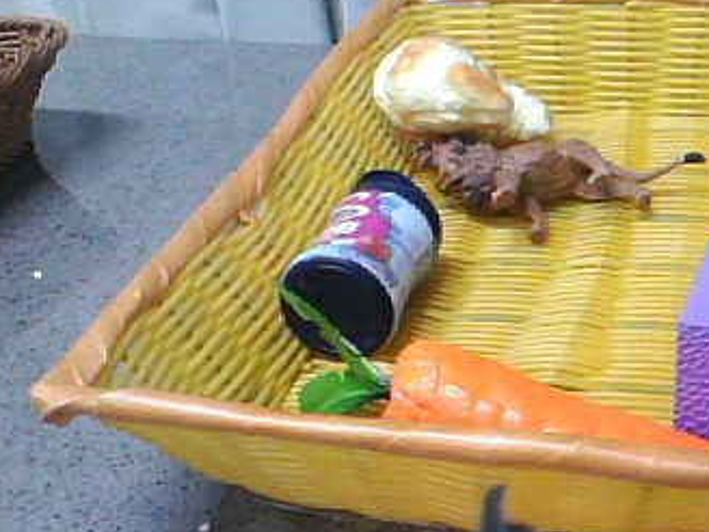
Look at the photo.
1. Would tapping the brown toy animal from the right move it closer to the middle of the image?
yes
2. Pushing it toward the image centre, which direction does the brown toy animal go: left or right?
left
